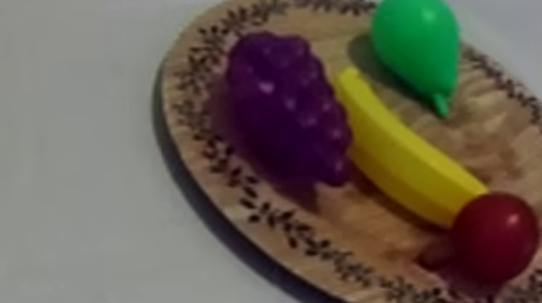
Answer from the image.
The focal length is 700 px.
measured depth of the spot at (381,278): 36.9 centimeters.
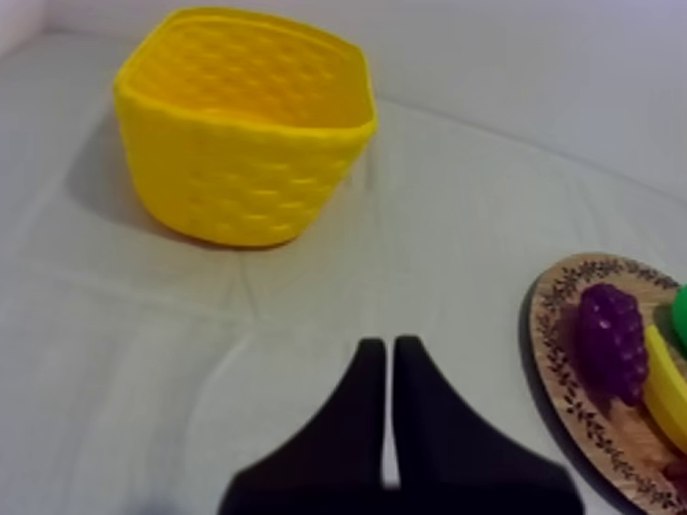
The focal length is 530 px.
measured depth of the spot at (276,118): 53.9 centimeters.
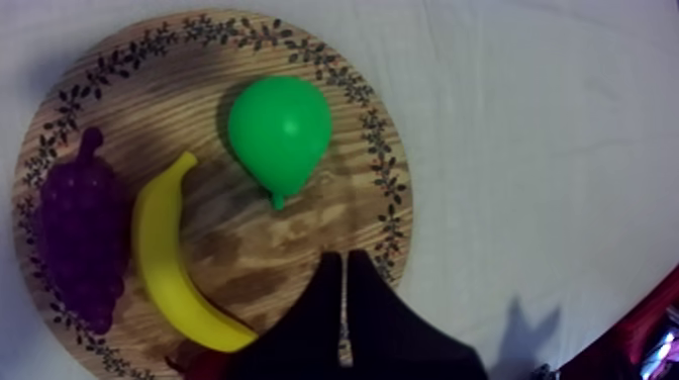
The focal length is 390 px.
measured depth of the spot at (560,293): 46.0 centimeters.
